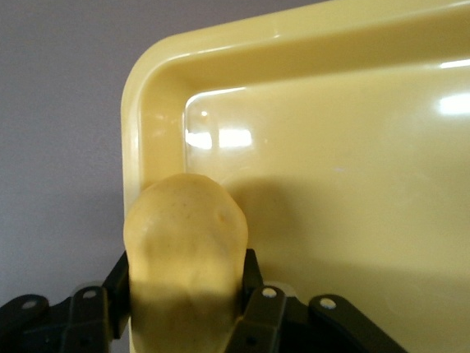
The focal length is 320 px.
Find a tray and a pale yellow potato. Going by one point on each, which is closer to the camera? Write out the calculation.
Tray: at (326, 110), depth: about 16.3 cm
Pale yellow potato: at (186, 227), depth: about 12.8 cm
Comparison: 12.8 < 16.3
Answer: pale yellow potato
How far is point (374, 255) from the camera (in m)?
0.154
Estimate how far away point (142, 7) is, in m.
0.215
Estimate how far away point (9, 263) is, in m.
0.282
